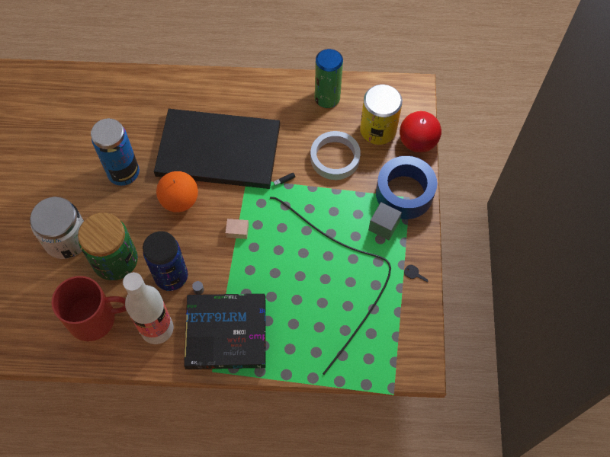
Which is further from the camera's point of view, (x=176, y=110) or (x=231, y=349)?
(x=176, y=110)

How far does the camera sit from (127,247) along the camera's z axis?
1434 millimetres

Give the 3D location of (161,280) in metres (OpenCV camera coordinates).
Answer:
(-0.256, 0.093, 1.441)

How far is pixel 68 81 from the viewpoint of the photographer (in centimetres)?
168.8

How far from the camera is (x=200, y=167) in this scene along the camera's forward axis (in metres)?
1.578

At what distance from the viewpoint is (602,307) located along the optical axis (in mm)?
1319

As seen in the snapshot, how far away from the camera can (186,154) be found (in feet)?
5.219

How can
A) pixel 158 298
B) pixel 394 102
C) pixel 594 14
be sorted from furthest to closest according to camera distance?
pixel 394 102 → pixel 594 14 → pixel 158 298

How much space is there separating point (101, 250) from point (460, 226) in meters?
1.135

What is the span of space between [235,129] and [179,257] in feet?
1.101

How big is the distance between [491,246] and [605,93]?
867 millimetres

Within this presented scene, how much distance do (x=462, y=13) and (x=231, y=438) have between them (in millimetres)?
1471

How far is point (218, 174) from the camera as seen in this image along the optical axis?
157.2 cm

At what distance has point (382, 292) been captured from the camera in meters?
1.488

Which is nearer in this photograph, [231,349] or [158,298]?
[158,298]

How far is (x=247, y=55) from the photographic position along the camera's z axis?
2.458 meters

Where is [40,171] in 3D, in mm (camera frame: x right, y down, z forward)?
(-521, -112, 1597)

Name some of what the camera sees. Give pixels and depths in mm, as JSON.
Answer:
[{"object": "jar", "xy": [57, 226], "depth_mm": 1437}, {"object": "bottle", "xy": [147, 310], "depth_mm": 1311}]
